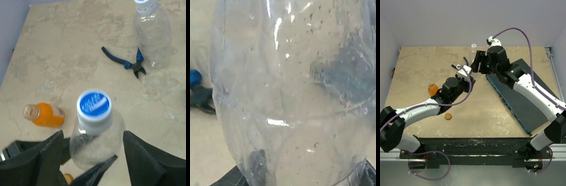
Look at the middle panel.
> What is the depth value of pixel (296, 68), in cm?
9
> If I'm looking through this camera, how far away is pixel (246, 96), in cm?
9
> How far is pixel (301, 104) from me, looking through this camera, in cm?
9
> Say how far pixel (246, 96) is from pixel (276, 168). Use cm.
2
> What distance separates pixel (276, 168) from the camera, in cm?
9
